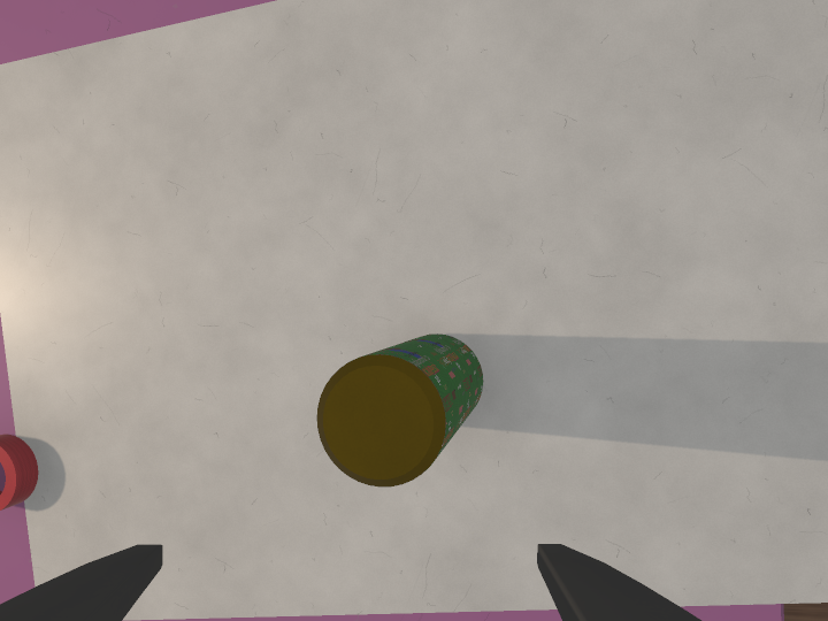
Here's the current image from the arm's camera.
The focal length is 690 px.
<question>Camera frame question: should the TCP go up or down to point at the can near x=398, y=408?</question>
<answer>up</answer>
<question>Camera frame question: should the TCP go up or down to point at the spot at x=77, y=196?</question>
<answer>up</answer>
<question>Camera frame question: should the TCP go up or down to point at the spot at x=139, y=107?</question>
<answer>up</answer>
